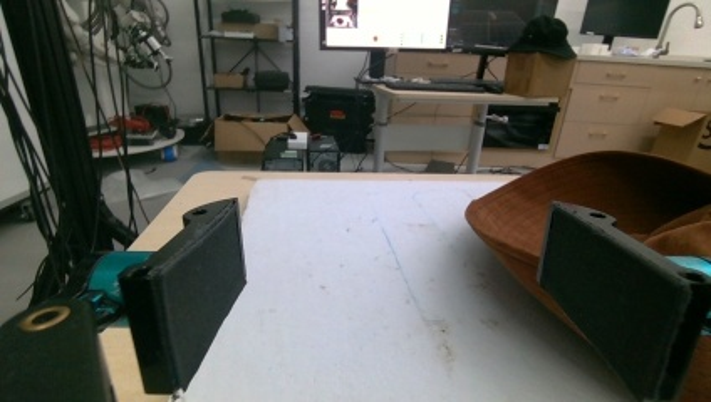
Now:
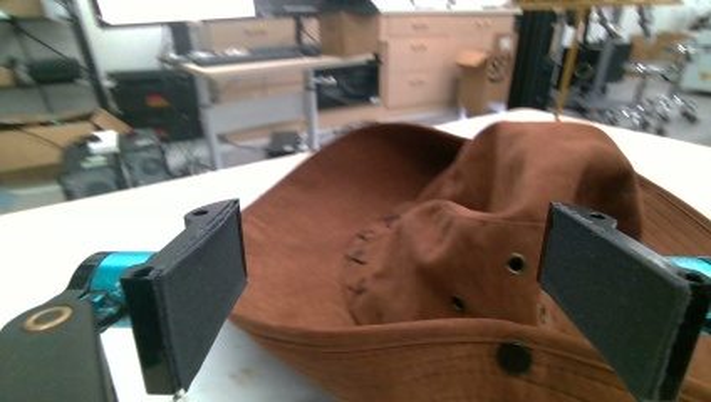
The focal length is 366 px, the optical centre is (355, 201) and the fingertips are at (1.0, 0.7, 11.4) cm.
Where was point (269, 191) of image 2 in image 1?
[492, 192]
